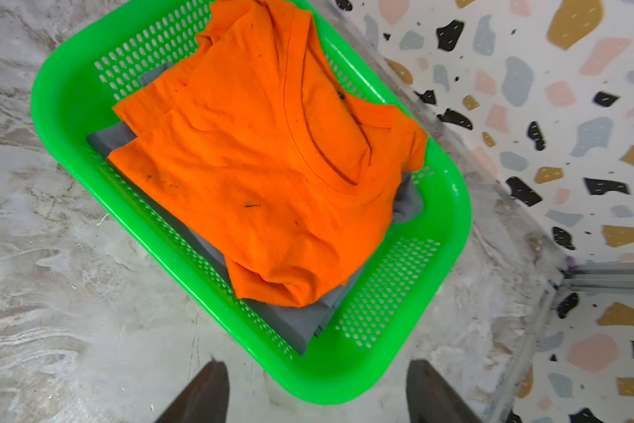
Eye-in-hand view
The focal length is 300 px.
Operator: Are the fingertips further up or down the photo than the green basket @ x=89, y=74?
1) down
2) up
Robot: 1) down
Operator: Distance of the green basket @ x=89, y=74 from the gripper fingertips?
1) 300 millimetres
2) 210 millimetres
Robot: 1) 300 millimetres
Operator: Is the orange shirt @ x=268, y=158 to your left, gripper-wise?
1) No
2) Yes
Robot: 2) Yes
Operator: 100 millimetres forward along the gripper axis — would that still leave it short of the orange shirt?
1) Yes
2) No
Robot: 1) Yes
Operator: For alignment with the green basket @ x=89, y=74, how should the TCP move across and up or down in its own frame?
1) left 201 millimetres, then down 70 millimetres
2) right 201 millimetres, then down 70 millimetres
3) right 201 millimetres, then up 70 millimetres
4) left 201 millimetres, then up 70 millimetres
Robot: 4) left 201 millimetres, then up 70 millimetres
